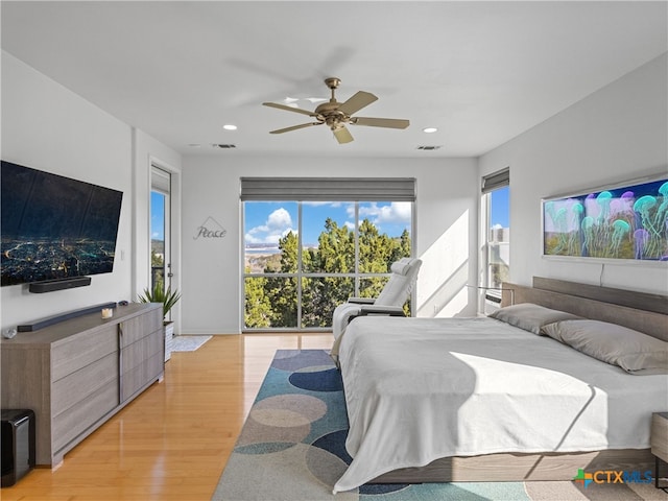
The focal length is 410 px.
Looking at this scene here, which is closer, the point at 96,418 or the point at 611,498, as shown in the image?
the point at 611,498

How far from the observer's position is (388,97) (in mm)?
3350

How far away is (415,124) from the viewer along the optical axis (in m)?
4.12

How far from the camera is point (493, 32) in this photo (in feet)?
7.55

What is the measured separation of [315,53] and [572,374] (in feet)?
7.76

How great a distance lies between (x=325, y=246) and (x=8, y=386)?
4.11 m

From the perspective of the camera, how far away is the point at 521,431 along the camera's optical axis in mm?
2039

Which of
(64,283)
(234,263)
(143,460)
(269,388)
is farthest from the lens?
(234,263)

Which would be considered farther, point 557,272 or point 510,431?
point 557,272

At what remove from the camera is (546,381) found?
210 centimetres

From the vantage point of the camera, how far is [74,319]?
2947 millimetres

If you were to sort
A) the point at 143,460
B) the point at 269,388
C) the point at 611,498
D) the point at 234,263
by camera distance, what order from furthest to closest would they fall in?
the point at 234,263, the point at 269,388, the point at 143,460, the point at 611,498

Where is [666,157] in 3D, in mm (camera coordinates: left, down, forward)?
(-2095, -589, 2574)

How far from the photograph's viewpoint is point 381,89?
316 cm

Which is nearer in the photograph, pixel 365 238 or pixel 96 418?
pixel 96 418

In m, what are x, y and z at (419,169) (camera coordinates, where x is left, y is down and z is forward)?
(-1.20, -1.14, 5.76)

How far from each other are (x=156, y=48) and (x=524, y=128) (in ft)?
11.7

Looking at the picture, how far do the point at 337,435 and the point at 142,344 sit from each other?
5.93 ft

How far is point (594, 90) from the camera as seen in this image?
318 cm

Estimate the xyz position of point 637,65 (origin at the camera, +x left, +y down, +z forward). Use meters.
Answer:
(-2.03, -1.24, 2.74)

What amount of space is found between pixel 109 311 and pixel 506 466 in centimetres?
281

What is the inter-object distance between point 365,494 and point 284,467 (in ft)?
1.63

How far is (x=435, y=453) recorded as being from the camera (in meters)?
2.02
